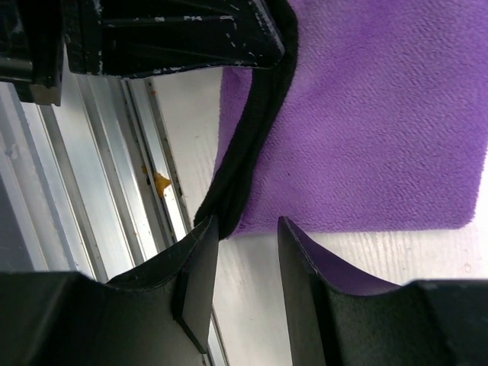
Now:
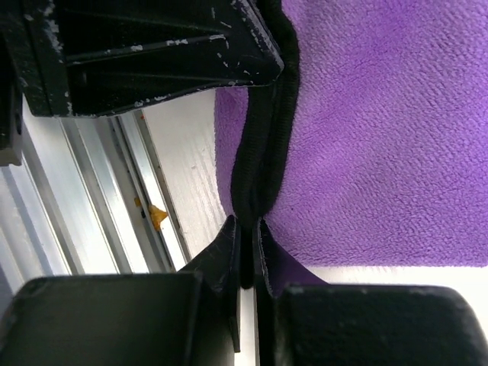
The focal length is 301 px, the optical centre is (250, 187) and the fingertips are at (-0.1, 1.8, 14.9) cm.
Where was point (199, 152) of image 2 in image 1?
[203, 124]
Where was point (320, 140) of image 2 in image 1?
[313, 114]
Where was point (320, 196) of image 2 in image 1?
[315, 166]
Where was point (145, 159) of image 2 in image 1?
[153, 131]
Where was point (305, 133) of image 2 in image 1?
[300, 108]
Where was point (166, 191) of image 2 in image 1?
[171, 161]
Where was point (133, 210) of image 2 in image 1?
[139, 176]
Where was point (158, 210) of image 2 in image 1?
[163, 177]
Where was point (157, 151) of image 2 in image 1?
[165, 124]
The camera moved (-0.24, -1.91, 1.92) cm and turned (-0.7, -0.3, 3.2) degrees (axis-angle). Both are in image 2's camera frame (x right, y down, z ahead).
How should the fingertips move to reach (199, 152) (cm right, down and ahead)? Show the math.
Match in image 1: (203, 124)
Lens distortion: small
With the camera's turn undone = (203, 124) rotated by (0.7, 0.3, -3.2) degrees = (201, 123)
Disparity in y = 123 - 152 = -29 px
Pixels from centre = 123 - 187 = -64 px
Depth = (focal length × move down - pixels from centre × move ahead) / disparity = (301 × (-1.91) - (-64) × 1.92) / (-29) = (-574.91 - (-122.88)) / (-29) = -452.03 / (-29) = 15.6 cm
Right of the camera = (x - centre x) × depth / focal length = (199 - 250) × 15.6 / 301 = -2.6 cm
Down from the camera = (y - centre y) × depth / focal length = (152 - 187) × 15.6 / 301 = -1.8 cm
From the fingertips = (right, down, depth) - fingertips = (-2.6, -1.8, 15.6) - (-0.1, 1.8, 14.9) = (-2.5, -3.6, 0.7) cm
Between the fingers? no
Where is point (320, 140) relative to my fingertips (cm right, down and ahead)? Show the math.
Match in image 1: (313, 114)
Lens distortion: small
With the camera's turn undone = (313, 114) rotated by (0.7, 0.3, -3.2) degrees = (311, 107)
Disparity in y = 107 - 140 = -33 px
Pixels from centre = 107 - 187 = -80 px
Depth = (focal length × move down - pixels from centre × move ahead) / disparity = (301 × (-1.91) - (-80) × 1.92) / (-33) = (-574.91 - (-153.6)) / (-33) = -421.31 / (-33) = 12.8 cm
Right of the camera = (x - centre x) × depth / focal length = (320 - 250) × 12.8 / 301 = 3.0 cm
Down from the camera = (y - centre y) × depth / focal length = (140 - 187) × 12.8 / 301 = -2.0 cm
From the fingertips = (right, down, depth) - fingertips = (3.0, -2.0, 12.8) - (-0.1, 1.8, 14.9) = (3.1, -3.8, -2.1) cm
Between the fingers? no
